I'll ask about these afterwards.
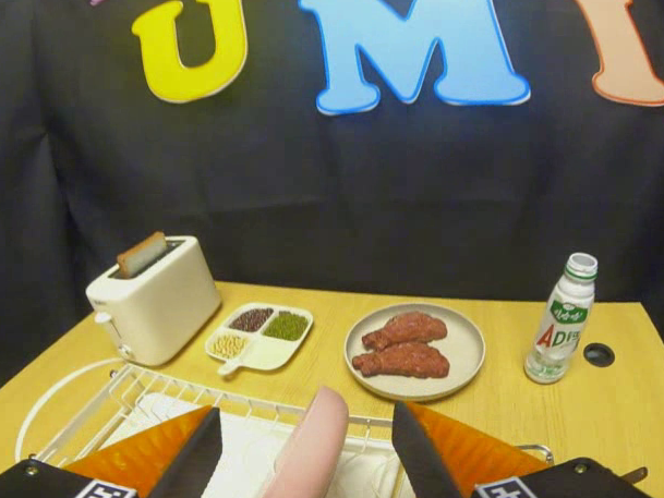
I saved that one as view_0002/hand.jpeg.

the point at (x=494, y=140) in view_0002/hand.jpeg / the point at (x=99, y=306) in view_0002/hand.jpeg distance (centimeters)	68.9
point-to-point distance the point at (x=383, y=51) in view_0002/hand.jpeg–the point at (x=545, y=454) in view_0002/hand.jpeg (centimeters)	68.2
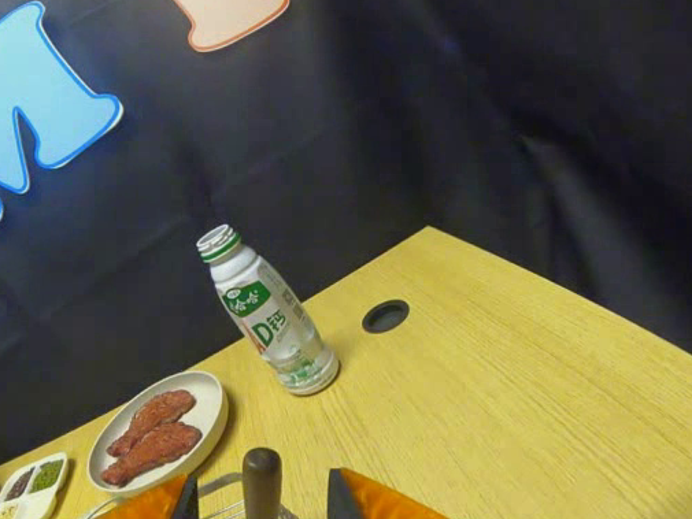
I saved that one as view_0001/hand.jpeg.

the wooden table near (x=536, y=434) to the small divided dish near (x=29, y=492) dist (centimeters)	60.5
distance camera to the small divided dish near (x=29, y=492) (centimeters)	40.7
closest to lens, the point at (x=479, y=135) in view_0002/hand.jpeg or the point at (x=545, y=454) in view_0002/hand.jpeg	point at (x=545, y=454) in view_0002/hand.jpeg
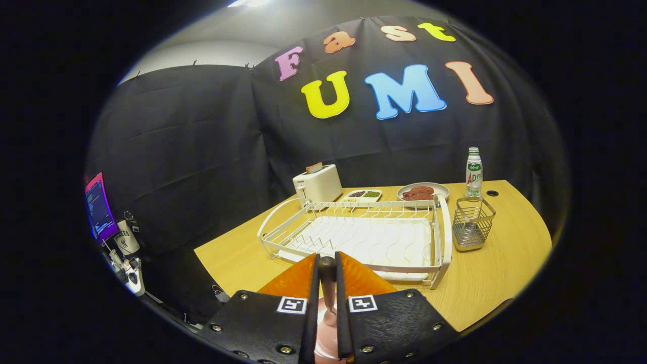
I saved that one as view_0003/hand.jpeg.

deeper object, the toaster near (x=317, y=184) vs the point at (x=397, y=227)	toaster near (x=317, y=184)
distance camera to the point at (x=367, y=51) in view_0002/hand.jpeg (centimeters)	51.0
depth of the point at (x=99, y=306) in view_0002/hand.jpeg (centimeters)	46.2
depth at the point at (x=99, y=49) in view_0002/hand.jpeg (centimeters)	59.4
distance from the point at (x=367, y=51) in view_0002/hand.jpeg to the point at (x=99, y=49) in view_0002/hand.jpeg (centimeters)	64.7
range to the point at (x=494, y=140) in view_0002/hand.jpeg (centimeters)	50.8
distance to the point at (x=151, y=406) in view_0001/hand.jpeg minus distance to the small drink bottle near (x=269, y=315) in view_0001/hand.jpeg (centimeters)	11.8
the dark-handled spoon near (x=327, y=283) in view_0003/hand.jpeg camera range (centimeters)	11.2
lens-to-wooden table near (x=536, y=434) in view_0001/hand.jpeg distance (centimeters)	25.4
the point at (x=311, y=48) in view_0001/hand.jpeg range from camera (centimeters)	57.2
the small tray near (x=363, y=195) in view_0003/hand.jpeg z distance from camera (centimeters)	69.1
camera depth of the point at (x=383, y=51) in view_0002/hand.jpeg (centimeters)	50.3
